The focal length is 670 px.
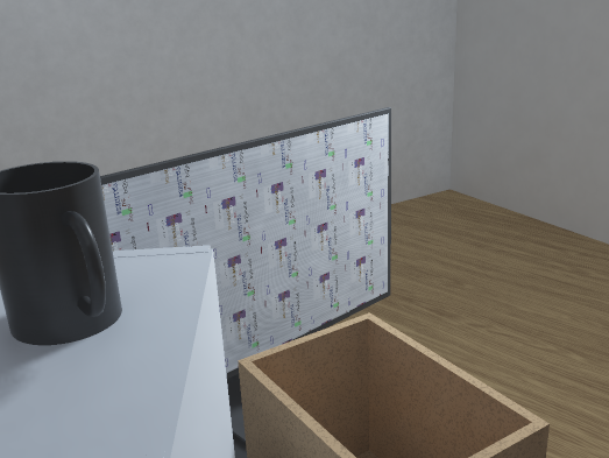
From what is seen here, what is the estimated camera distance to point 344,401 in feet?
2.996

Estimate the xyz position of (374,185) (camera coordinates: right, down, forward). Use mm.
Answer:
(118, -73, 1138)

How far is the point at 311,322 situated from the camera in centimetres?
111.0

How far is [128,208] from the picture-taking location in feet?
2.724

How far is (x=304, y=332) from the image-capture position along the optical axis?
1.104 meters

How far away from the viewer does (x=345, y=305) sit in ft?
3.807

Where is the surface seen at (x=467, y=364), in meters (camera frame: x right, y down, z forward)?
(0.697, 0.578, 2.840)

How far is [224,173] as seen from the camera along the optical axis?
917mm

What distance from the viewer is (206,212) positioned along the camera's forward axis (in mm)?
912

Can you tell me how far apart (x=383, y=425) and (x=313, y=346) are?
17.0cm

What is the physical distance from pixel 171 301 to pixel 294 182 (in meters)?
0.490

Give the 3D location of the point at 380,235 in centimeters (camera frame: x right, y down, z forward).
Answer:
(13.3, 1.2, 118.1)

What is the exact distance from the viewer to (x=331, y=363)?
2.886 feet

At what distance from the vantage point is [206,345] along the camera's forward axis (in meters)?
0.552

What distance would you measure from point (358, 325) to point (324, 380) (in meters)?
0.085
